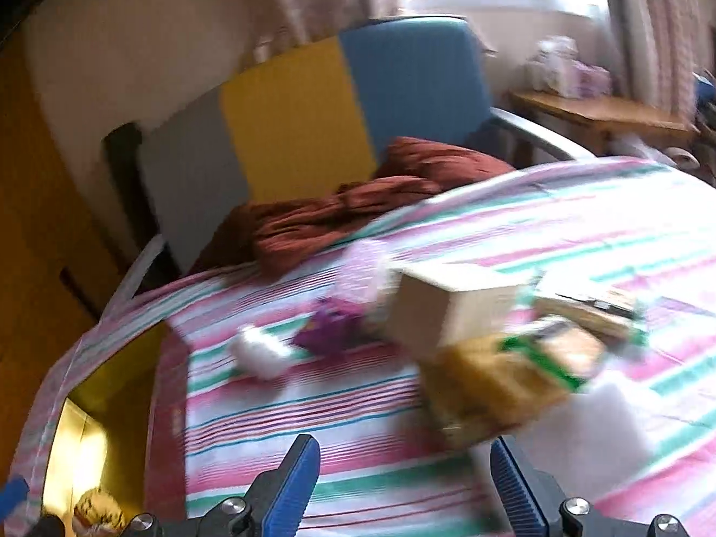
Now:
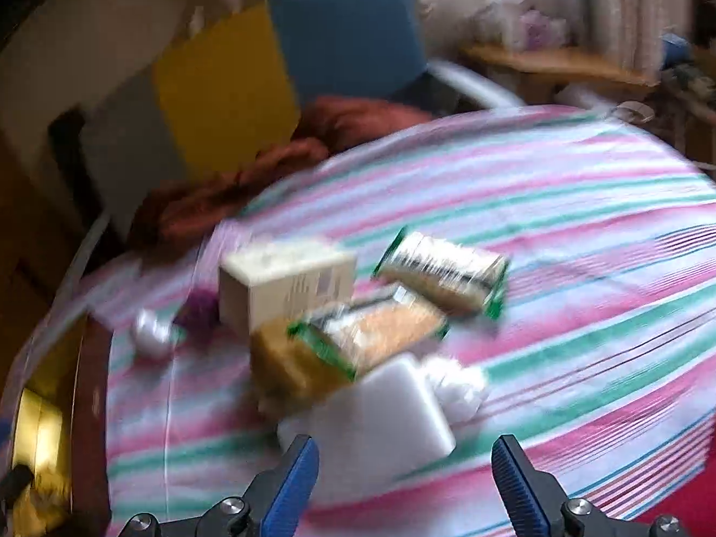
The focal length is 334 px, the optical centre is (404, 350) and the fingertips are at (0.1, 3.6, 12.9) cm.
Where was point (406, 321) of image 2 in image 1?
[588, 344]
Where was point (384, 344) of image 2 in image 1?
[590, 362]
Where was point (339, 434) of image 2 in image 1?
[559, 448]
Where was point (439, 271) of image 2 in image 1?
[588, 303]
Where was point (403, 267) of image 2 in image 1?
[556, 298]
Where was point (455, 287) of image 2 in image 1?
[607, 317]
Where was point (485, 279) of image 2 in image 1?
[628, 310]
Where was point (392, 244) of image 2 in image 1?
[535, 277]
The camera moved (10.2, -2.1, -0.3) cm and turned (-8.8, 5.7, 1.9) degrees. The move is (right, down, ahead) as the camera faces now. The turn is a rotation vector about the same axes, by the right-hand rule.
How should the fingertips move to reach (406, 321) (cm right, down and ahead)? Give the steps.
Same point in image 1: (588, 344)
Lens distortion: too large to triangulate
Depth by eye ≈ 20.8 cm
Right of the camera = (x - centre x) * depth / focal length = (406 - 404) * 20.8 / 334 = 0.1 cm
Down from the camera = (y - centre y) * depth / focal length = (321 - 350) * 20.8 / 334 = -1.8 cm
From the fingertips = (right, down, depth) - fingertips = (0.1, -1.8, 20.8) - (0.1, 3.6, 12.9) = (0.0, -5.4, 7.9) cm
Is that point where the fingertips would close? no
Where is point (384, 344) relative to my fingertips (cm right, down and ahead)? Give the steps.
Same point in image 1: (590, 362)
Lens distortion: too large to triangulate
Depth by eye ≈ 18.8 cm
Right of the camera = (x - centre x) * depth / focal length = (384 - 404) * 18.8 / 334 = -1.1 cm
Down from the camera = (y - centre y) * depth / focal length = (344 - 350) * 18.8 / 334 = -0.3 cm
From the fingertips = (right, down, depth) - fingertips = (-1.1, -0.3, 18.8) - (0.1, 3.6, 12.9) = (-1.2, -3.9, 5.9) cm
Is that point where the fingertips would close? no
